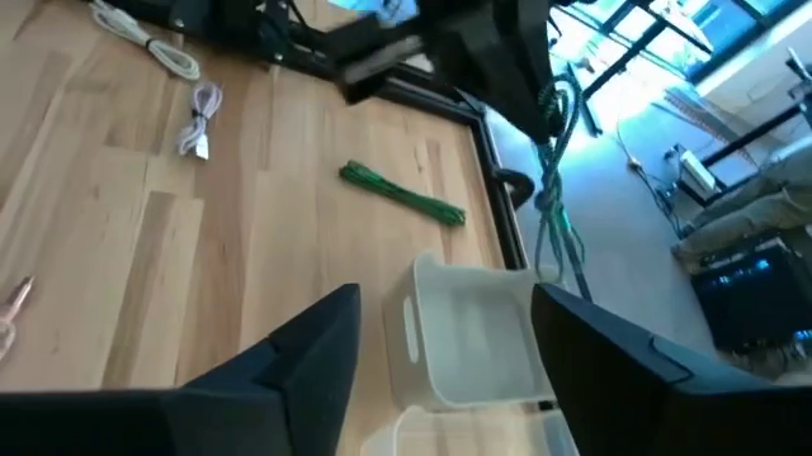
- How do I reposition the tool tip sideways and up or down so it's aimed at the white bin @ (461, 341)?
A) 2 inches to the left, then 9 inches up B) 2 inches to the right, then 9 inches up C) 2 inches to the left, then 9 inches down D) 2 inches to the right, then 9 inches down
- D
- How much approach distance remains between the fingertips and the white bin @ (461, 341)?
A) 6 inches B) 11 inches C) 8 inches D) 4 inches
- B
